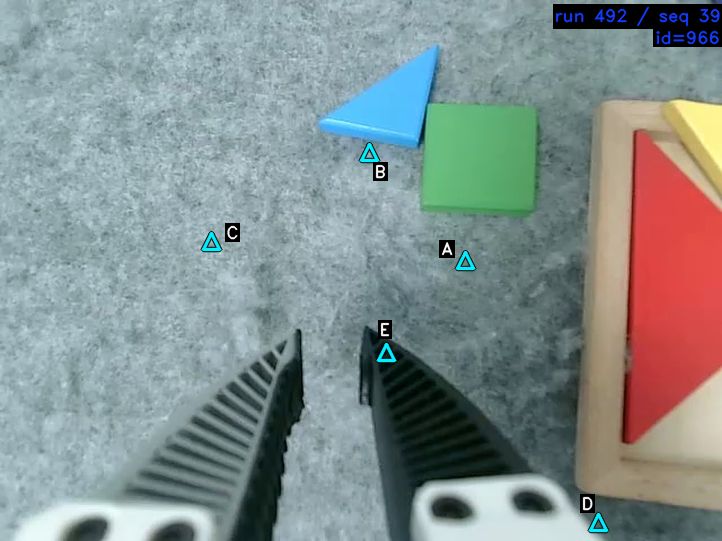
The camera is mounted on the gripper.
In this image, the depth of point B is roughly 15.1 cm.
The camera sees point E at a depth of 11.9 cm.
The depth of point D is 14.1 cm.
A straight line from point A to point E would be 4.5 cm long.
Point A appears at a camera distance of 14.9 cm.
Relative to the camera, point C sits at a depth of 15.2 cm.
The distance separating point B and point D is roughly 12.2 cm.
